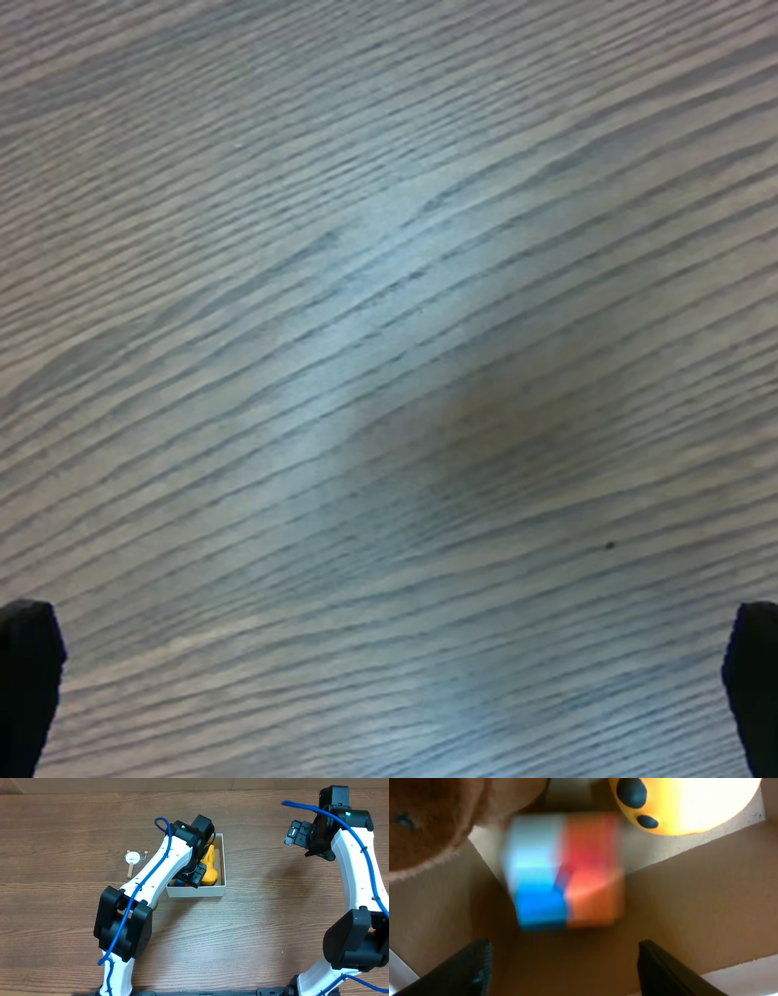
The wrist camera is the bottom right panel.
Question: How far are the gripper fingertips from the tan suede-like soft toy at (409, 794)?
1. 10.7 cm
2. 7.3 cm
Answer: 2

